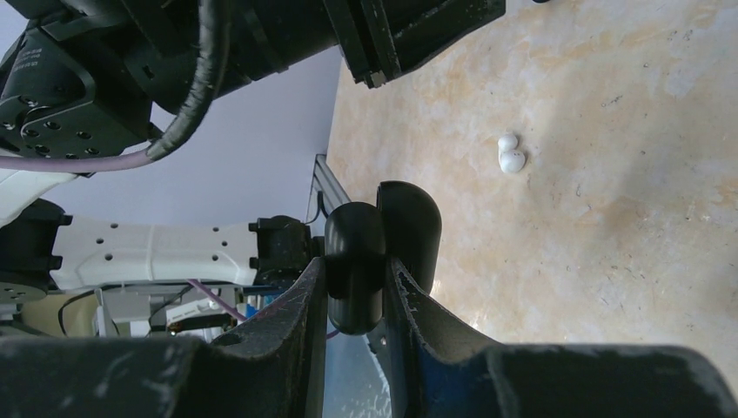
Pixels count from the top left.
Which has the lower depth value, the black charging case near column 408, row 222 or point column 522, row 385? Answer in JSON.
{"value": "point column 522, row 385"}
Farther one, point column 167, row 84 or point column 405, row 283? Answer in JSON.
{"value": "point column 167, row 84"}
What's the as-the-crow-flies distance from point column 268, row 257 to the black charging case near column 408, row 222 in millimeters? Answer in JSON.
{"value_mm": 337}
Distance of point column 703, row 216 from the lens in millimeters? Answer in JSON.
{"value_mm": 164}
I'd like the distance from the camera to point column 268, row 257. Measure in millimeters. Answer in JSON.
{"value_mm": 445}
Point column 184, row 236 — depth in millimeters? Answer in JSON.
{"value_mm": 418}
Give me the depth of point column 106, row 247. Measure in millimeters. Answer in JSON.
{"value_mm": 382}
